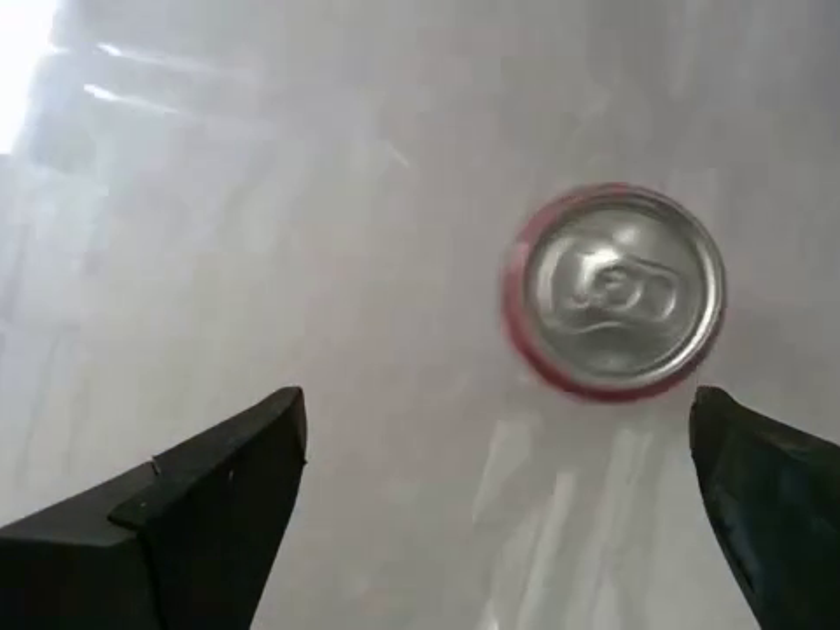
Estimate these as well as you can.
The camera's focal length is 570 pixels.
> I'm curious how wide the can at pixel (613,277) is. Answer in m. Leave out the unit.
0.103
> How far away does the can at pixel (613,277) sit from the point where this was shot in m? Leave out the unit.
0.272
